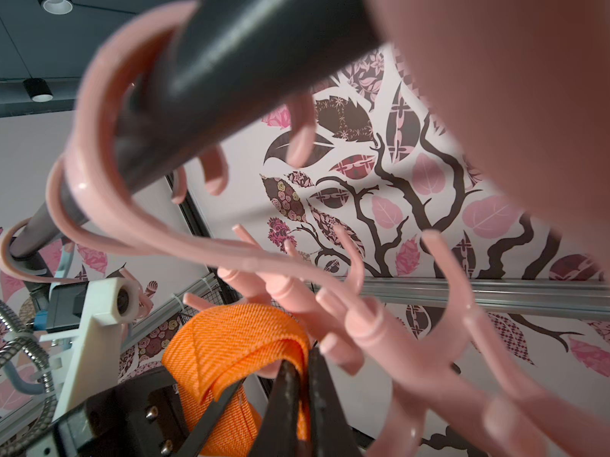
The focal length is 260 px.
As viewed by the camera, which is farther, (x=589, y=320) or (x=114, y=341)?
(x=589, y=320)

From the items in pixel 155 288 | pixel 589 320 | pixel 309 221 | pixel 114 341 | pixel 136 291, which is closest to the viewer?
pixel 114 341

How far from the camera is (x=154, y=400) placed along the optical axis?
0.558 ft

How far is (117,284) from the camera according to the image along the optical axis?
188mm

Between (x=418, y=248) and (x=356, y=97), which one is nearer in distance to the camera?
(x=356, y=97)

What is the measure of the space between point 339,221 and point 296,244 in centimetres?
13.1

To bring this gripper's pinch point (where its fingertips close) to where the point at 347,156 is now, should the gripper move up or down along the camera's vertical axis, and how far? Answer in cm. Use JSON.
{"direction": "up", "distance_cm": 15.8}

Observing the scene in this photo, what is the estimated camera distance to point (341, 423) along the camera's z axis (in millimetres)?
64

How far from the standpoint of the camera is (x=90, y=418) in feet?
0.458

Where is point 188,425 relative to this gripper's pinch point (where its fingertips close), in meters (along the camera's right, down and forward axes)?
(-0.081, 0.079, 0.084)

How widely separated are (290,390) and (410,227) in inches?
15.03

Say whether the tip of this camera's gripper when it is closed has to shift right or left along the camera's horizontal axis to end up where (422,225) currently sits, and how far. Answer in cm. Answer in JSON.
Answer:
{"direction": "right", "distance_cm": 18.3}

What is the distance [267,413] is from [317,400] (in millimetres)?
13

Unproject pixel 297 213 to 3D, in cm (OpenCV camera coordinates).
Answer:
(-1.6, -3.1, 53.2)

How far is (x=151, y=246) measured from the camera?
0.074m

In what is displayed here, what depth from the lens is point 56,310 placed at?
0.177 meters

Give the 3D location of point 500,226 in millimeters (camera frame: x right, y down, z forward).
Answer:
(263, -3, 345)

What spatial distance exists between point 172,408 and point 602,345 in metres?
0.513

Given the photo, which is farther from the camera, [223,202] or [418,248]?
[223,202]

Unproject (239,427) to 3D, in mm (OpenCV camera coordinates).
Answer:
(-44, 124, 175)

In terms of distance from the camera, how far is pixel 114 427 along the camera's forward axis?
0.151m

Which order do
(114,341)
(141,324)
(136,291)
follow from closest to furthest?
1. (114,341)
2. (136,291)
3. (141,324)

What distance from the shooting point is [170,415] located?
17.6 centimetres

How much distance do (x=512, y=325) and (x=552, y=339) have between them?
0.046 meters

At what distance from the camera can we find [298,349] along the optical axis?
0.095 meters

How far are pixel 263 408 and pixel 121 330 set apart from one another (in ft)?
2.757

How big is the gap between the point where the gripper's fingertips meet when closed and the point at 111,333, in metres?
0.171
